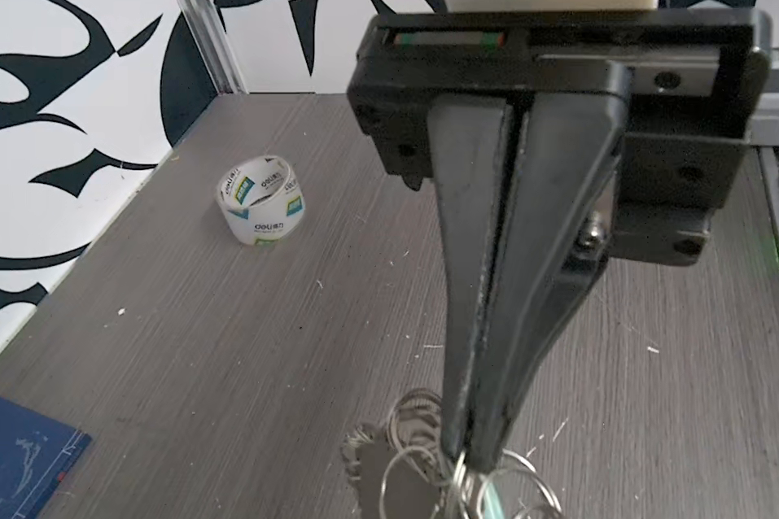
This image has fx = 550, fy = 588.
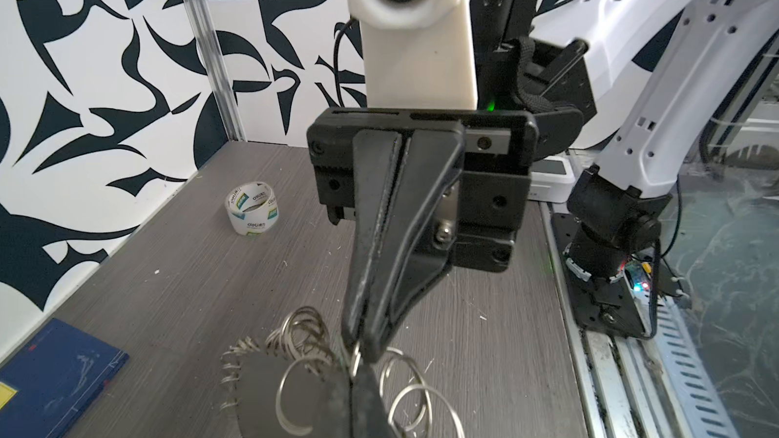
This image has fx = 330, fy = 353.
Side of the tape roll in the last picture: left.
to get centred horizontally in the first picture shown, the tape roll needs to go right.
